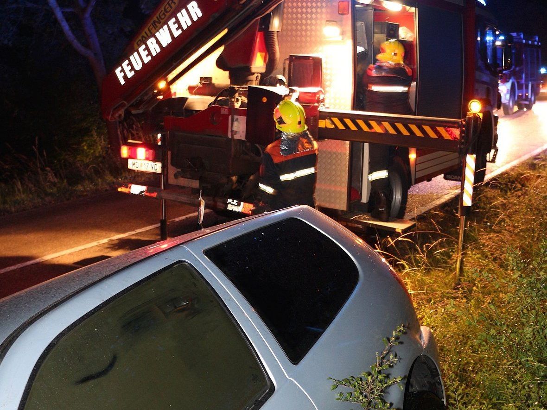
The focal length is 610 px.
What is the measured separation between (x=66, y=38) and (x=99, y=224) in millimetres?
6826

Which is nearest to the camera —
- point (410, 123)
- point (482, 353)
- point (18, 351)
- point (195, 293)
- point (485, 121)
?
point (18, 351)

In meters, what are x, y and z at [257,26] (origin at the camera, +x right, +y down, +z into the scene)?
(-0.18, -2.02, 6.91)

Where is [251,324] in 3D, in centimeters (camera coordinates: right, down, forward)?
(-7, 40, 204)

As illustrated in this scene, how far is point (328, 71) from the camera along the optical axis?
641 cm

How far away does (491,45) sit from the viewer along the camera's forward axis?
29.3ft

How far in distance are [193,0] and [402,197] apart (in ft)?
10.9

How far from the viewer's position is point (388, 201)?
677 centimetres

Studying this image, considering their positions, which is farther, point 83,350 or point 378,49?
point 378,49

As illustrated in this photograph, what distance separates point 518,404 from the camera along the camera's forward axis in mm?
2893

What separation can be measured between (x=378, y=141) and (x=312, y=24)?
2.04m

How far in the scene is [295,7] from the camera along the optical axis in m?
6.77

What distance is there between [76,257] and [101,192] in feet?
12.7

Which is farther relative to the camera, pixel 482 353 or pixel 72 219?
pixel 72 219

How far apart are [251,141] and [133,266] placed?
4.01 meters

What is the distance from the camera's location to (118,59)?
6.88 m

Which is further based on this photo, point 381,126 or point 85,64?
point 85,64

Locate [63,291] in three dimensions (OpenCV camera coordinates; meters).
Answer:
(-0.70, 0.29, 2.04)

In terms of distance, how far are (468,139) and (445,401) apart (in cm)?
241

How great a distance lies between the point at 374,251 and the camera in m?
3.10

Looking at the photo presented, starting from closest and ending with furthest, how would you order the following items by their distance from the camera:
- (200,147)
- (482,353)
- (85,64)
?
(482,353) < (200,147) < (85,64)

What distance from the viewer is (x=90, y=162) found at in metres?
12.0

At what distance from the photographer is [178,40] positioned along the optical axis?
6371 millimetres
